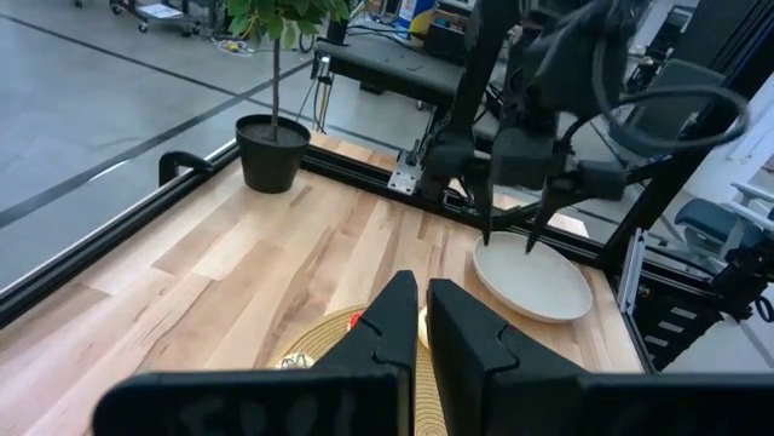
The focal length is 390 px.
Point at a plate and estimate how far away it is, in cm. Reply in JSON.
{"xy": [533, 280], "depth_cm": 64.2}
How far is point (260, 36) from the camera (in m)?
0.505
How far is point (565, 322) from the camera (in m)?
0.591
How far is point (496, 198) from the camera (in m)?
0.861
